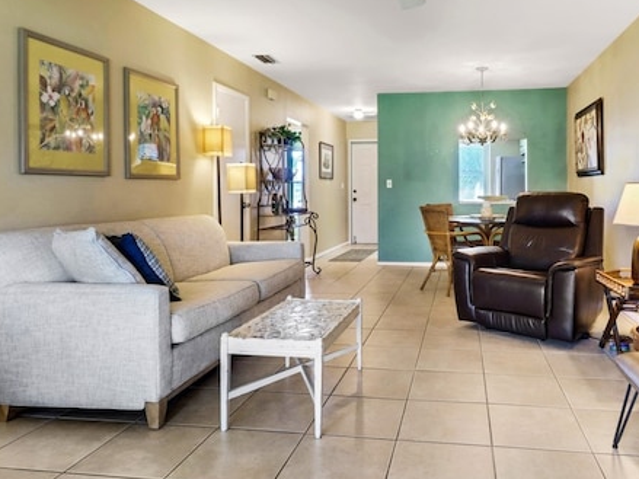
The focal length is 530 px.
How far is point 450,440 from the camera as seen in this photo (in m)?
2.22

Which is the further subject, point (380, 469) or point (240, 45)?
point (240, 45)

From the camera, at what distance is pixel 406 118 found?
23.7 feet

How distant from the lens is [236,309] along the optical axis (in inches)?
119

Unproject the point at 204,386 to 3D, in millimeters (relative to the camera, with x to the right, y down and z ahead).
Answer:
(-621, 797, 2973)

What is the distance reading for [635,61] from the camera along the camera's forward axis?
13.5 feet

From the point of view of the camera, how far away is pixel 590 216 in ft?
12.6

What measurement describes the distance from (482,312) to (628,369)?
6.38 feet

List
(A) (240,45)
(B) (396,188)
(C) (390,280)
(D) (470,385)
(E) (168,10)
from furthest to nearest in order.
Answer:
(B) (396,188)
(C) (390,280)
(A) (240,45)
(E) (168,10)
(D) (470,385)

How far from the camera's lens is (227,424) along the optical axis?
2.42 metres

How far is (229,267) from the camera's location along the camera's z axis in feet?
13.5

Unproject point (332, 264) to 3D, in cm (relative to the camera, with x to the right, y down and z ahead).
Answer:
(19, 35, 762)

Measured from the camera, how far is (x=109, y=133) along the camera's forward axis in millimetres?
3540

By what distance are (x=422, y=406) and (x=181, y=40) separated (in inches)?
134

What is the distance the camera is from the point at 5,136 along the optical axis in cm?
277

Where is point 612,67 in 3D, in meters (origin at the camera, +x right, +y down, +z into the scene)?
(2.70, -1.58, 4.74)

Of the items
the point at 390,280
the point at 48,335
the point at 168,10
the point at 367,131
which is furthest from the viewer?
the point at 367,131

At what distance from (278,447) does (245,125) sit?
159 inches

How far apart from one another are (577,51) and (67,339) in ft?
16.3

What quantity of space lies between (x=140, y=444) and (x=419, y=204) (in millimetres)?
5639

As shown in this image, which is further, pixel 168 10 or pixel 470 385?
pixel 168 10

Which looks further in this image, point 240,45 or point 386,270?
point 386,270

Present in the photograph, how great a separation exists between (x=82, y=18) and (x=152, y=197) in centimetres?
130
